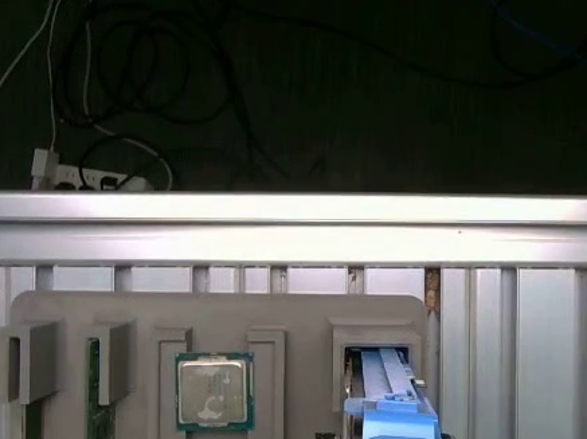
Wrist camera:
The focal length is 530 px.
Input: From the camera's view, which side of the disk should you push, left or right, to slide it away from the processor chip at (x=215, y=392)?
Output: Left
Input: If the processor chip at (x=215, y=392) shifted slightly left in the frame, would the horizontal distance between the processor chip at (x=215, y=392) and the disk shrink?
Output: No
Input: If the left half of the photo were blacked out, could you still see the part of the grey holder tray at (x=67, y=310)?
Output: No
